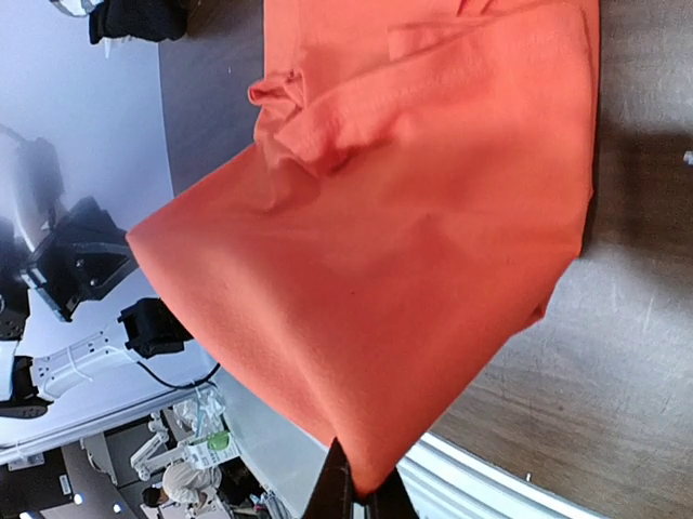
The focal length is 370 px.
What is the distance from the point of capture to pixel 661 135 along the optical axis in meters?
0.09

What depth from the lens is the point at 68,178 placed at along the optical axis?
55.1 centimetres

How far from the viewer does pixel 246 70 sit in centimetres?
29.9

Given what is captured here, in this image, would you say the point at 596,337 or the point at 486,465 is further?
the point at 486,465

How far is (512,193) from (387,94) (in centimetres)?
7.5

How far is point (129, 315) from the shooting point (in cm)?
49.0

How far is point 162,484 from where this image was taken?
2.61 meters

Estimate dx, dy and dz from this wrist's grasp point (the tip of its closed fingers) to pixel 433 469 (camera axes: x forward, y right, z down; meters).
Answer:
(0.143, 0.058, 0.102)

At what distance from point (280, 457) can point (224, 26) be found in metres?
0.62

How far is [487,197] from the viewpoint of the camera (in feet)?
0.45

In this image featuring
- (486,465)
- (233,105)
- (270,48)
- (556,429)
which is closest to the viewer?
(556,429)

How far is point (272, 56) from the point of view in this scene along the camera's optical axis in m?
0.24

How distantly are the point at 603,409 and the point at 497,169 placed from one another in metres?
0.12

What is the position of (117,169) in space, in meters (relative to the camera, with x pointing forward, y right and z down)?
(0.605, -0.459, -0.173)

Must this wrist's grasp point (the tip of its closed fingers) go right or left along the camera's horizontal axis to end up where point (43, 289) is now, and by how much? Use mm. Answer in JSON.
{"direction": "left", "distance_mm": 245}

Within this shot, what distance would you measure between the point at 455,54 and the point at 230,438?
0.99 meters

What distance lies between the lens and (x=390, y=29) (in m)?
0.16

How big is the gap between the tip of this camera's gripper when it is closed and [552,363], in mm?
107

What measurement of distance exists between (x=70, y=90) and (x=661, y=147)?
833 millimetres

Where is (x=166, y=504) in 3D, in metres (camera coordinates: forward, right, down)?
(2.903, -1.948, 2.595)

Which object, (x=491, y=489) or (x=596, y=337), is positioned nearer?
(x=596, y=337)

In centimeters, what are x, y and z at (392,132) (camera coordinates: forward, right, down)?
(17.0, 2.0, -6.0)

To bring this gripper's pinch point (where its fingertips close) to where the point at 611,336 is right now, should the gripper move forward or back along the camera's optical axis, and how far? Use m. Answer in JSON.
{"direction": "forward", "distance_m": 0.030}

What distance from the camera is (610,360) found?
0.12 metres

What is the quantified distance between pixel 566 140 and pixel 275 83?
0.664 ft

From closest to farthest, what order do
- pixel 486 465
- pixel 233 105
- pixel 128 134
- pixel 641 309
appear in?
pixel 641 309, pixel 486 465, pixel 233 105, pixel 128 134

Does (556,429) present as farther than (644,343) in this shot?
Yes
